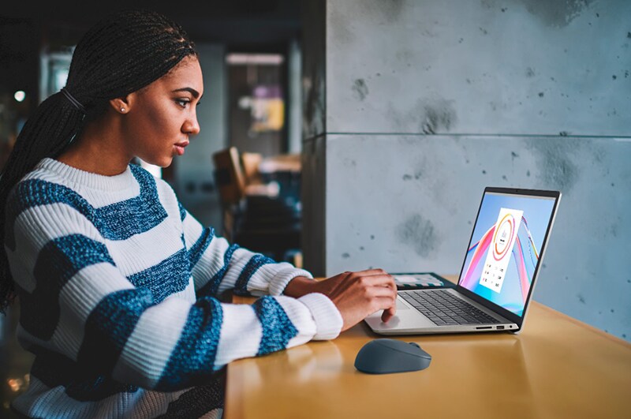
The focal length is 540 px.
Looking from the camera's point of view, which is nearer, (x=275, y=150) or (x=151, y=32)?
(x=151, y=32)

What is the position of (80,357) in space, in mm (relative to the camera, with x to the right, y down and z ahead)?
(-376, 236, 862)

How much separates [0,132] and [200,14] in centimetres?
291

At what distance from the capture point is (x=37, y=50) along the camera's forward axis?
5484mm

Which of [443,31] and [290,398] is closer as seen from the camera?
[290,398]

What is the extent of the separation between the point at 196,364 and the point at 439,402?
1.20 feet

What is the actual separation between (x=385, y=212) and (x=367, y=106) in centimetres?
36

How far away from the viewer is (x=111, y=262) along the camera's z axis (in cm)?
92

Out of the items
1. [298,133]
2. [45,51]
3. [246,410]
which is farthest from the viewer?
[298,133]

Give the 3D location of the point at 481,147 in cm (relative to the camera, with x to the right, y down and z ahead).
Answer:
(57, -21, 185)

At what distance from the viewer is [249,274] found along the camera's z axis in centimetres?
136

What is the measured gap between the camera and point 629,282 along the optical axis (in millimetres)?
1928

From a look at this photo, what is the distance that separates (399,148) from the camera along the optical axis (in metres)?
1.83

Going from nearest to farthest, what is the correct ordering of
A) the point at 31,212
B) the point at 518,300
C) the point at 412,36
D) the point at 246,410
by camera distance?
the point at 246,410 → the point at 31,212 → the point at 518,300 → the point at 412,36

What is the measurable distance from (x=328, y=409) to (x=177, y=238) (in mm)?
679

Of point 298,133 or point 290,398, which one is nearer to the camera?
point 290,398

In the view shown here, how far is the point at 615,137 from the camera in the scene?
1890 millimetres

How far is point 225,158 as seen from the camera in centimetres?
411

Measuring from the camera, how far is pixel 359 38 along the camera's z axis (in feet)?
5.82

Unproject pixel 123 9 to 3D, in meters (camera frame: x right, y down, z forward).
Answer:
(-0.40, -0.42, 1.14)

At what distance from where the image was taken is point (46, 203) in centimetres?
92

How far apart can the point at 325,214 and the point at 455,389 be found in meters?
1.08

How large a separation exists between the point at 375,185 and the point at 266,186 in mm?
7328
